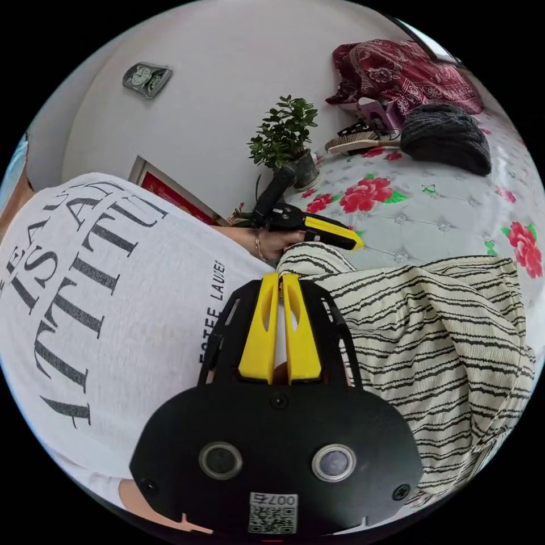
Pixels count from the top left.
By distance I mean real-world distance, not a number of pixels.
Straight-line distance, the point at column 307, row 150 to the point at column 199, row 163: 116.6 centimetres.
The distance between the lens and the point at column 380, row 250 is 37.5 centimetres.
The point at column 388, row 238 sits 37.0 centimetres from the camera.
